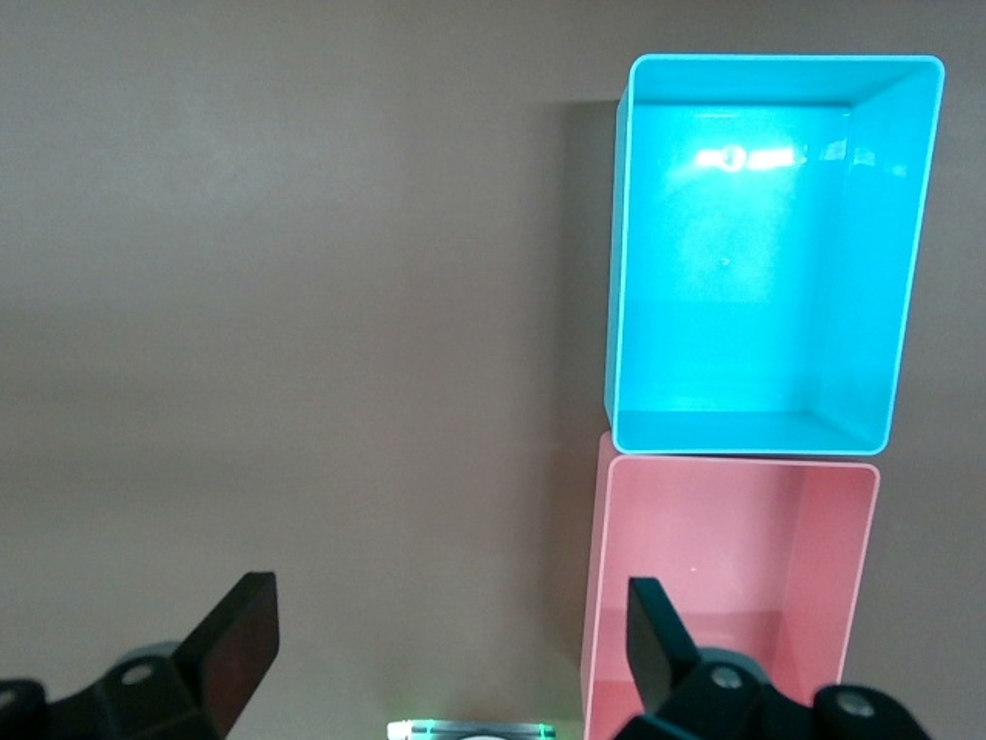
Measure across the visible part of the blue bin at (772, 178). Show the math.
True size ≈ 32.4 cm
Edges: (765, 452), (782, 56)
Size in the image = √((782 − 765)² + (452 − 56)²) = 396 px
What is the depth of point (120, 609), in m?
0.670
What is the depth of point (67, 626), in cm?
67.5
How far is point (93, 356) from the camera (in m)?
0.607
